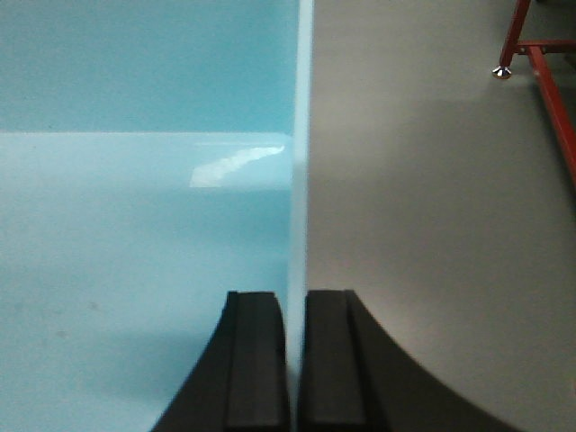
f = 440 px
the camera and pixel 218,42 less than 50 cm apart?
Yes.
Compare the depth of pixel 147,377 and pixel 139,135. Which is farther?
Pixel 139,135.
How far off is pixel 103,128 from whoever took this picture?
Approximately 33.3 cm.
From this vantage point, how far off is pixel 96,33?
Approximately 22.7 cm.
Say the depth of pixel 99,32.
Approximately 22.7 cm.
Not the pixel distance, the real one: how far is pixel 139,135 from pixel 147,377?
Approximately 19.1 cm.
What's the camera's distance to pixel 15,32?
Approximately 23.1 cm.
